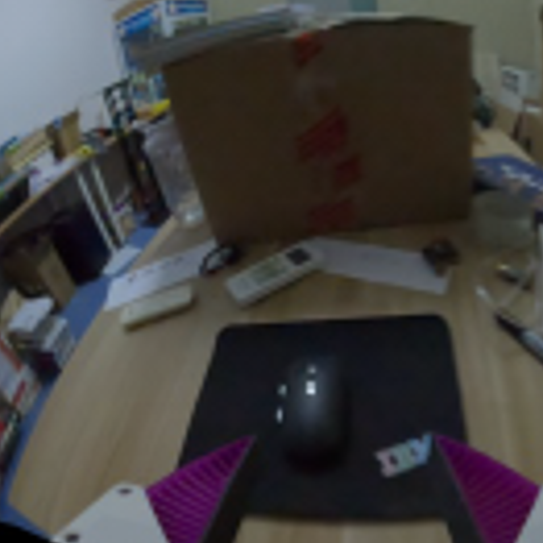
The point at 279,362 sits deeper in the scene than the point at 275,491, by 109 millimetres.
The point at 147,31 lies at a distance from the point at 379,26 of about 3305 millimetres.
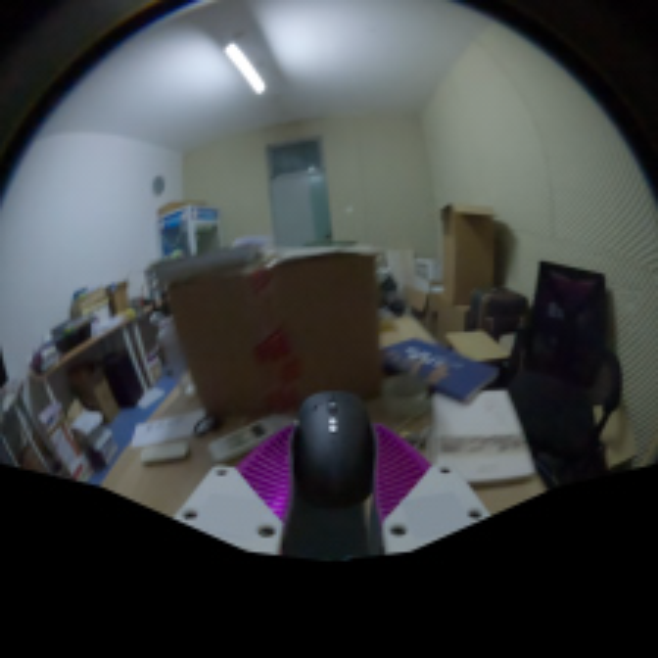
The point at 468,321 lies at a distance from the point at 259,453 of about 1926 millimetres.
